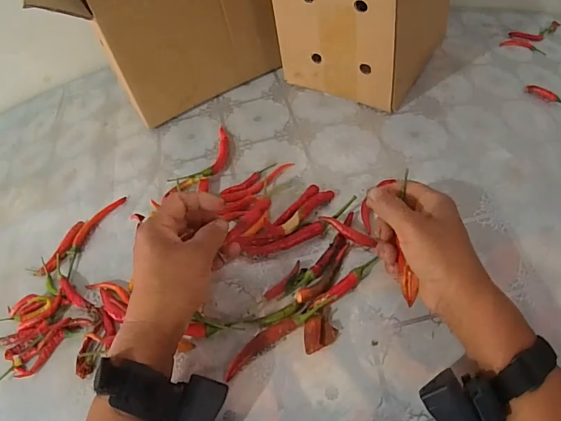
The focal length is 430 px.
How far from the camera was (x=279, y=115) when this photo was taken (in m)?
0.52

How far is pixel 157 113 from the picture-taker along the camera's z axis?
0.53 m

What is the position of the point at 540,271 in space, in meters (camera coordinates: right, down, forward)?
(0.245, 0.043, 0.350)

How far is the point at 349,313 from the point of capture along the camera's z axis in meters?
0.35

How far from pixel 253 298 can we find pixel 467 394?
0.20 m

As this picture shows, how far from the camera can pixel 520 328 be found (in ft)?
0.86

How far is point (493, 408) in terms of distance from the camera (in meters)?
0.24

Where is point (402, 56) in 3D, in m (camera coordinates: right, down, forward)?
(0.136, -0.179, 0.451)

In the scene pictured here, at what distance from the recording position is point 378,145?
0.47 metres

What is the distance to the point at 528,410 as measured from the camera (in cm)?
23.3

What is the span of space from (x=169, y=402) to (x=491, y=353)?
0.759 feet

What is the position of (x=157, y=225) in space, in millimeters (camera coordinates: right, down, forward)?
(-93, 9, 317)

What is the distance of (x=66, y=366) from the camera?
1.164ft

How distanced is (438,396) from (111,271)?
1.092 feet

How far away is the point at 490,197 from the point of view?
408 millimetres

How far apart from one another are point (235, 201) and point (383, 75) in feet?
0.73
